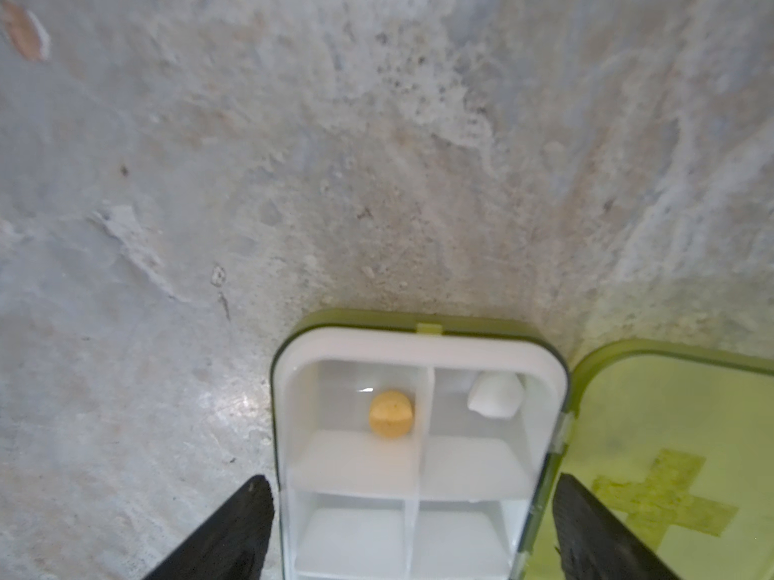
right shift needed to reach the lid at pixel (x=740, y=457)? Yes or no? yes
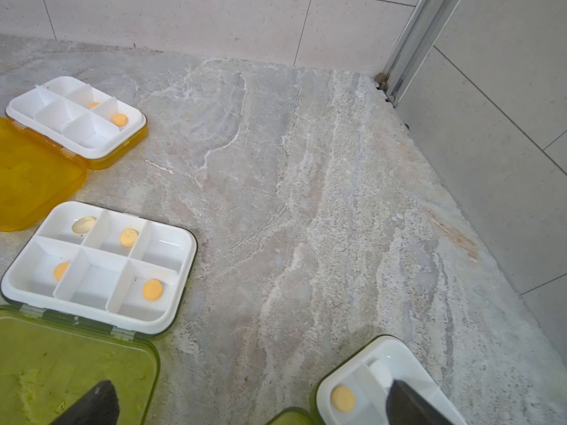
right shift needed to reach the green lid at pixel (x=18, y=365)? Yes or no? no
